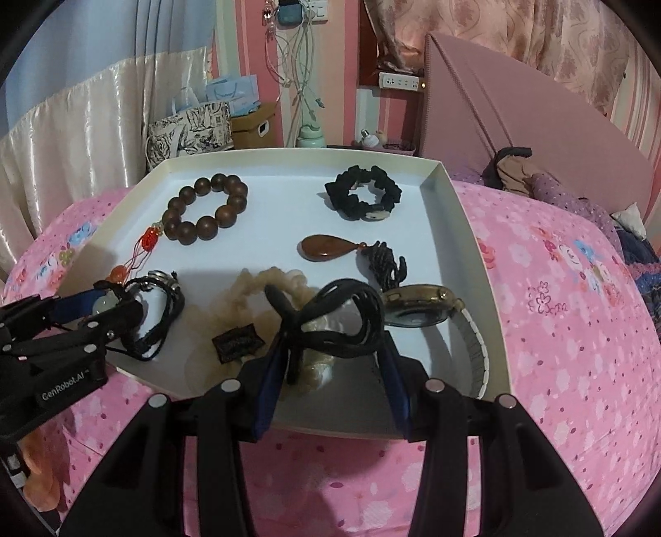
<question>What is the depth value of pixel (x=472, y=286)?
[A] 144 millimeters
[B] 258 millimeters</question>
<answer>A</answer>
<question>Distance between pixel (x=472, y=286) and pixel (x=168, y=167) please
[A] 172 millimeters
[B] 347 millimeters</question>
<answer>B</answer>
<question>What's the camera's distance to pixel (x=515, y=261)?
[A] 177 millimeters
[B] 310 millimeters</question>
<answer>A</answer>
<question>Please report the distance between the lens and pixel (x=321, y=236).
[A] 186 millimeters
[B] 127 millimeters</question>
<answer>A</answer>
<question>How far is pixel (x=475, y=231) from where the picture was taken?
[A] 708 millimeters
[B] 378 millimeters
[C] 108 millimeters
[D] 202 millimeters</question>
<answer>D</answer>
